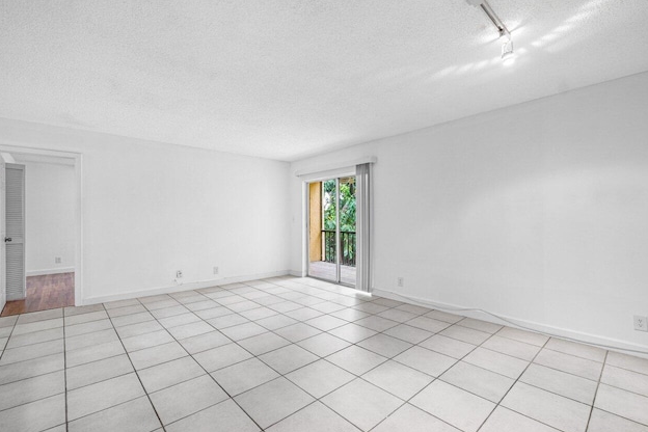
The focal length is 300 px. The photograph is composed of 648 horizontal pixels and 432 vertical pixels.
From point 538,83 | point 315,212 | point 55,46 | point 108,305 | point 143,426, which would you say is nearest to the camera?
point 143,426

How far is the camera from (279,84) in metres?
2.85

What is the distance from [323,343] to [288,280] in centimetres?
304

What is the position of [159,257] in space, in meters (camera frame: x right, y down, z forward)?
(-2.74, 0.68, 4.92)

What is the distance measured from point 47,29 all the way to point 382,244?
4.32m

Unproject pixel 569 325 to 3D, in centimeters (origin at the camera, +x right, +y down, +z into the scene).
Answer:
(253, 113, 302)

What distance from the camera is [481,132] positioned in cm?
365

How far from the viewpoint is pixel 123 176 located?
462 centimetres

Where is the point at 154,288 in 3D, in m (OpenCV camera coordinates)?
(-2.79, 1.19, 4.87)

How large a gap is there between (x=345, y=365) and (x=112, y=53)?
10.4 ft

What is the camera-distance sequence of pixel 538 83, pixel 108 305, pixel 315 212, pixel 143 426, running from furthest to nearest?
pixel 315 212
pixel 108 305
pixel 538 83
pixel 143 426

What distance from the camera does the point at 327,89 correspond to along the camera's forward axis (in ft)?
9.72

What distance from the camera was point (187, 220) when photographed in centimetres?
522

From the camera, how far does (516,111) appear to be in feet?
11.0

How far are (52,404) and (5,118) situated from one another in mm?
3803

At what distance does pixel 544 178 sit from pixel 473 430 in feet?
8.74

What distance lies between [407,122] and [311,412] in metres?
3.49

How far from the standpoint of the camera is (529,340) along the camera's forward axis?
3057 millimetres

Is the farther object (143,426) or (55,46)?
(55,46)

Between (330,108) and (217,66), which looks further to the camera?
(330,108)

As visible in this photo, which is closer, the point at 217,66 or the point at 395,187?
the point at 217,66

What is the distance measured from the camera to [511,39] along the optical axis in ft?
7.03

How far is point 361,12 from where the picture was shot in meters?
1.86
